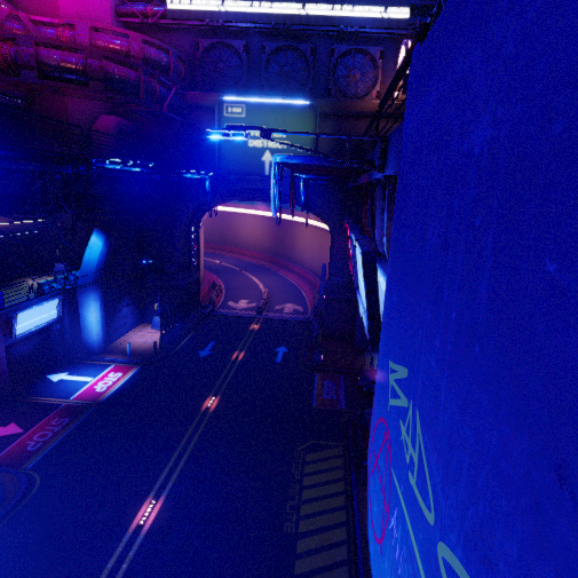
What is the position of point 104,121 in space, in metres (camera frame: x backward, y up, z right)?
(-25.87, 11.60, -12.65)

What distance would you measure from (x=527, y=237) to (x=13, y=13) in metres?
31.2

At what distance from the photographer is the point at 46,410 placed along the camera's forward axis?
67.4 feet

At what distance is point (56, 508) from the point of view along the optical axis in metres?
14.6

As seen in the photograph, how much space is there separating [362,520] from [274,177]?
13035 millimetres

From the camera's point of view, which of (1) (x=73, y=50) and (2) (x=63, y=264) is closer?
(1) (x=73, y=50)

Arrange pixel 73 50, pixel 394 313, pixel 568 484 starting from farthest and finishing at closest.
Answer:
pixel 73 50, pixel 394 313, pixel 568 484

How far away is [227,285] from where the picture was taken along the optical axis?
46.9 meters

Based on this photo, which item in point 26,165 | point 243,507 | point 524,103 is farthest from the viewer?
point 243,507

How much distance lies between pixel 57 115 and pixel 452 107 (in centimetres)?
3329

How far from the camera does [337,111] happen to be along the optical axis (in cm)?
2675

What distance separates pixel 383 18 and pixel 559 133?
31479 mm

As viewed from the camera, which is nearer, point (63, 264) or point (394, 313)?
point (394, 313)

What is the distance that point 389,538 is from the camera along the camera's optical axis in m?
3.69

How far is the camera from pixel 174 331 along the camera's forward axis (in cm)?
2930

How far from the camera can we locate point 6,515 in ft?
46.7

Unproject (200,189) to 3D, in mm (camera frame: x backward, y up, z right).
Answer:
(-29700, 8036, -6984)

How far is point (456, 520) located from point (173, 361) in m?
26.3

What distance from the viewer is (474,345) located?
1.92 m

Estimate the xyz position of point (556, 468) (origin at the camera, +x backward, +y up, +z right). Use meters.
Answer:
(-1.20, -0.61, 0.91)

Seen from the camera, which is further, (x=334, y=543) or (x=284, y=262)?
(x=284, y=262)

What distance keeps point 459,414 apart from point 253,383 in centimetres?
2253

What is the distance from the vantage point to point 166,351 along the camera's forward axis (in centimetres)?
2743
